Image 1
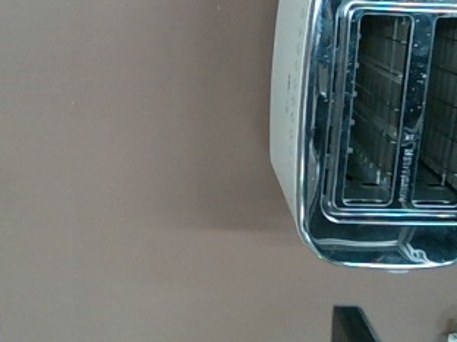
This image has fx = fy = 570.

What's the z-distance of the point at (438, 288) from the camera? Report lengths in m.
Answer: I'd estimate 0.665 m.
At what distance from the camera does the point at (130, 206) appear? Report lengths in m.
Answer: It's 0.607 m away.
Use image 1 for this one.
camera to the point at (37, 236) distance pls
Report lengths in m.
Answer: That's 0.612 m.
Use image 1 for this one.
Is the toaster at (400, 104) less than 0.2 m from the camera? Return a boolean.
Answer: False
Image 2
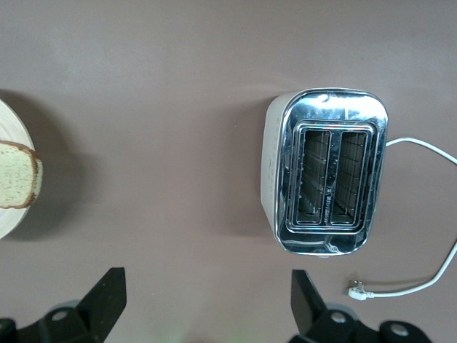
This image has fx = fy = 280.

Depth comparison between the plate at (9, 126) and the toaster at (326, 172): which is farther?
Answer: The plate is the farther one.
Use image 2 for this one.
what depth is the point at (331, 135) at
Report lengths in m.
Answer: The camera is 0.388 m from the point at (331, 135).
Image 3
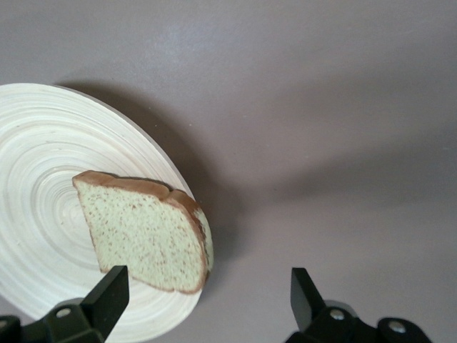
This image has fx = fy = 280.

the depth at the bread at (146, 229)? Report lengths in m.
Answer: About 0.253 m.
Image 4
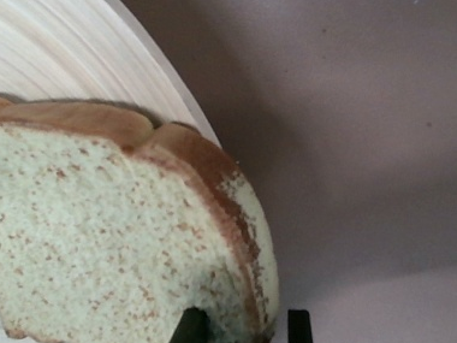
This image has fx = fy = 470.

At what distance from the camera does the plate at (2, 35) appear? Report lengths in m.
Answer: Maybe 0.169 m.
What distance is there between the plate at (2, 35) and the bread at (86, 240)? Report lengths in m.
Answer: Estimated: 0.077 m.
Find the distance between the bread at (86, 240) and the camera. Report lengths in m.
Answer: It's about 0.169 m away.
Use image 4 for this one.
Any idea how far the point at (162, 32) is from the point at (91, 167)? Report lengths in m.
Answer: Approximately 0.060 m.
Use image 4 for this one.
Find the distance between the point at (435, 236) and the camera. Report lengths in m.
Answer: About 0.180 m.
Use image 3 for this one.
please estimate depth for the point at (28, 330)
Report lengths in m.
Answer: I'd estimate 0.102 m.
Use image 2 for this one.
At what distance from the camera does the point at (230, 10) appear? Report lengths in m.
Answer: Roughly 0.515 m.
